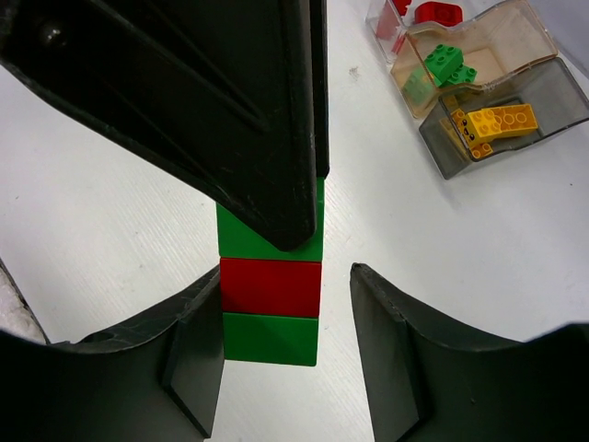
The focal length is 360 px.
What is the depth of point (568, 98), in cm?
40.2
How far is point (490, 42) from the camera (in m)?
0.466
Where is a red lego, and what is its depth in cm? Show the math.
Position in the image: (256, 285)
Endpoints: (220, 285), (319, 290)
Apparent size = √((319 − 220)² + (290 − 285)²) = 99 px
Real size ≈ 3.3 cm
Distance = focal length × real size ÷ apparent size = 360 × 3.3 ÷ 99 = 12.0 cm
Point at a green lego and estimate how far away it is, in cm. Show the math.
Position in the image: (446, 59)
Endpoints: (434, 50), (454, 70)
Apparent size = √((454 − 434)² + (70 − 50)²) = 28 px
Real size ≈ 3.4 cm
Distance = focal length × real size ÷ apparent size = 360 × 3.4 ÷ 28 = 43.7 cm
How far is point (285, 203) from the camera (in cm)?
9.6
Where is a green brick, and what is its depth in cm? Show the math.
Position in the image: (256, 338)
Endpoints: (224, 336), (317, 342)
Apparent size = √((317 − 224)² + (342 − 336)²) = 93 px
Real size ≈ 3.2 cm
Distance = focal length × real size ÷ apparent size = 360 × 3.2 ÷ 93 = 12.4 cm
